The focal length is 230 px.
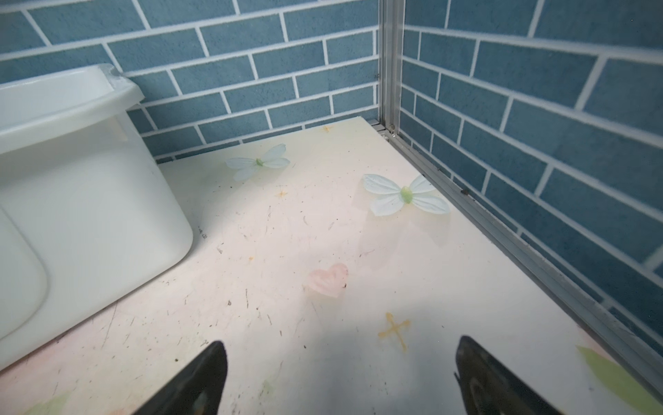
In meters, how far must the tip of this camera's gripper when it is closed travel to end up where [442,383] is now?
0.094

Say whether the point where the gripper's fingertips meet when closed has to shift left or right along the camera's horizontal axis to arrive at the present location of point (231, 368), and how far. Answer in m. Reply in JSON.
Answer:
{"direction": "left", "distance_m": 0.073}

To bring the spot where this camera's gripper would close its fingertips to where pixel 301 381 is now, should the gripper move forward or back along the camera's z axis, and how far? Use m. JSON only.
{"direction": "forward", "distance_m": 0.059}

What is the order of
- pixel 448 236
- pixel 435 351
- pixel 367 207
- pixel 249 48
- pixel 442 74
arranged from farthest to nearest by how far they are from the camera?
pixel 249 48 > pixel 442 74 > pixel 367 207 > pixel 448 236 > pixel 435 351

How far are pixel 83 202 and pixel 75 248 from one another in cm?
3.5

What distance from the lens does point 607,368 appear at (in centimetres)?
14.0

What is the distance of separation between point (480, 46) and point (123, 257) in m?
0.407

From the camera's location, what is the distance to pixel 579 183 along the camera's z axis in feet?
0.670

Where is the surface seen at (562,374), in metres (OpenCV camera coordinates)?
(0.136, 0.089, 0.140)

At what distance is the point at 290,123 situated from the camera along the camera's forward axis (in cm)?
46.0

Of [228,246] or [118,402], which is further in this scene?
[228,246]

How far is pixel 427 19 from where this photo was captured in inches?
13.21

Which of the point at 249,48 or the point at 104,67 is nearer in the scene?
the point at 104,67

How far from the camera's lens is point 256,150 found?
1.335 feet

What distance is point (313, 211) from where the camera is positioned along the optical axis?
27.4 cm

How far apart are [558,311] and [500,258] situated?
0.049 m

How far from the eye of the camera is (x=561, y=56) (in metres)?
0.194

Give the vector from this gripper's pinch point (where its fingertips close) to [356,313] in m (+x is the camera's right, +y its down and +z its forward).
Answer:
(0.015, 0.021, 0.087)

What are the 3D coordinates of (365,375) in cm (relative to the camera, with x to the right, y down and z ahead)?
(1.8, 9.7, 15.1)

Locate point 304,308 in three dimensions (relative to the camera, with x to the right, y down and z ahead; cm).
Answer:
(-2.7, 7.1, 18.9)

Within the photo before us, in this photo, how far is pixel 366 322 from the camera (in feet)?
0.576

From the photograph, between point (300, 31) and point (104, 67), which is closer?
point (104, 67)

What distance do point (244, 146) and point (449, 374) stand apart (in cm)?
42.2

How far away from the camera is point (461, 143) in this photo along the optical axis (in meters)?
0.331

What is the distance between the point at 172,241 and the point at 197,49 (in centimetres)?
30.6

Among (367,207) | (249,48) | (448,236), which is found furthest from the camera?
(249,48)

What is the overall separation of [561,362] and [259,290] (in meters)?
0.218
